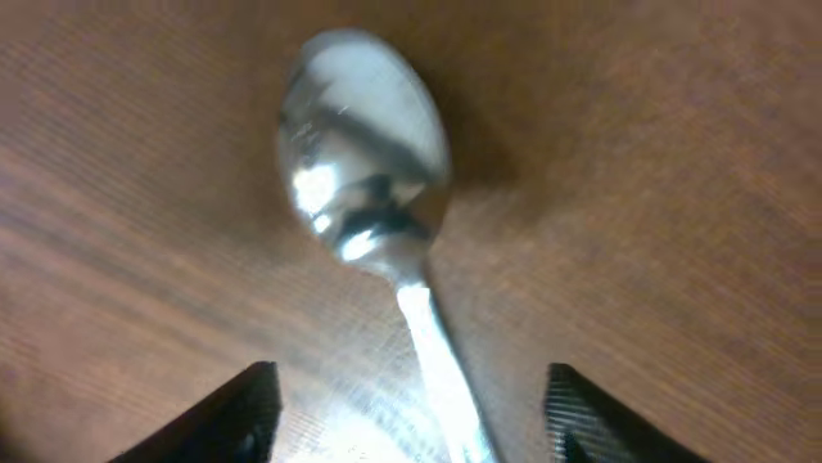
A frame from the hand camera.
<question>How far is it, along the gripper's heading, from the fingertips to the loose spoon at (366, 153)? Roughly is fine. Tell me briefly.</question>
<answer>Around 4 cm to go.</answer>
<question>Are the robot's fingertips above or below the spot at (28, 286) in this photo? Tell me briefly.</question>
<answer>The robot's fingertips appear below the spot at (28, 286) in the photo.</answer>
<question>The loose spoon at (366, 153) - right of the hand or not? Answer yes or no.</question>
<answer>No</answer>
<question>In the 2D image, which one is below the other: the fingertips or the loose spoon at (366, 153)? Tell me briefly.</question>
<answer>In the 2D image, the fingertips are below the loose spoon at (366, 153).</answer>
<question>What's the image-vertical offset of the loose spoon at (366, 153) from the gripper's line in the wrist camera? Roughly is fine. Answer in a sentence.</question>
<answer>Nudge it 4 cm up.</answer>
